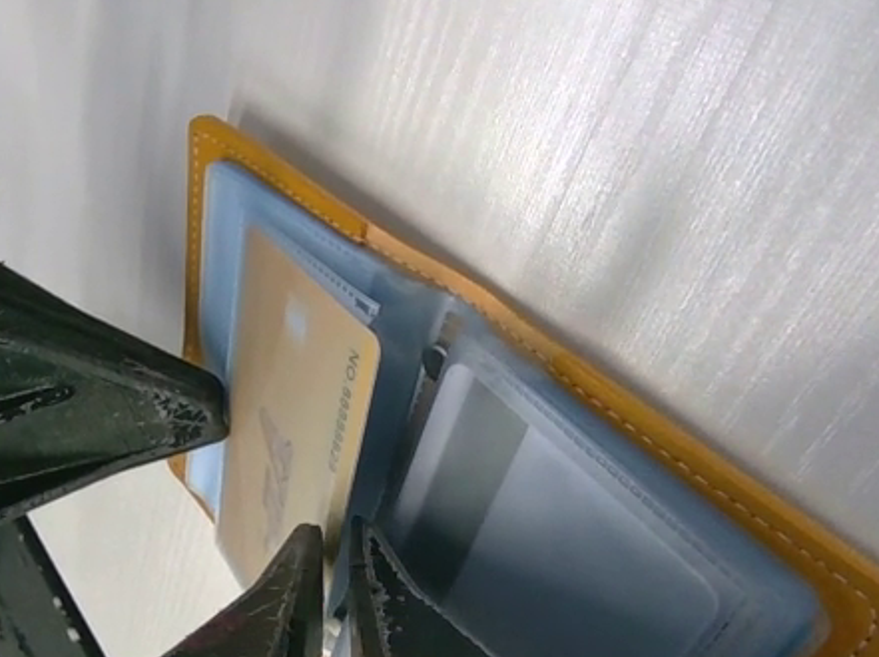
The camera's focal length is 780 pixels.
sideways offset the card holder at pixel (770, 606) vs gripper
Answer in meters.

0.053 m to the right.

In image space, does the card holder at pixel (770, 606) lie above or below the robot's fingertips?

Below.

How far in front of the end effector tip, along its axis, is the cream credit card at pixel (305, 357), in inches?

1.0 in.

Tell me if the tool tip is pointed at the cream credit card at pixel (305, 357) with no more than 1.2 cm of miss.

No.

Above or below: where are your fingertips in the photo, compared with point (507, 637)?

Above.

